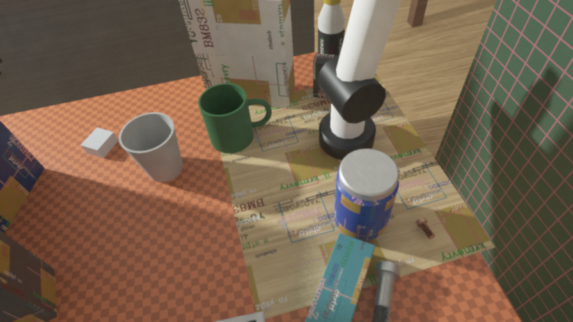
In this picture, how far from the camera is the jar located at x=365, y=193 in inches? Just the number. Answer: 17.1
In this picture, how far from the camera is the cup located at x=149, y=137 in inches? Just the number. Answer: 23.9
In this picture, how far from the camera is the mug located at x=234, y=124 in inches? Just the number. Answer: 23.2
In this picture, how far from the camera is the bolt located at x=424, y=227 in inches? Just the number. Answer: 20.4
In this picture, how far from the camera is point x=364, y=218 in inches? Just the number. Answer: 18.5
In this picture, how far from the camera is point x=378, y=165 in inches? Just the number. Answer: 18.0
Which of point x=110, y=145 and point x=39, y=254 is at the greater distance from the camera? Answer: point x=110, y=145
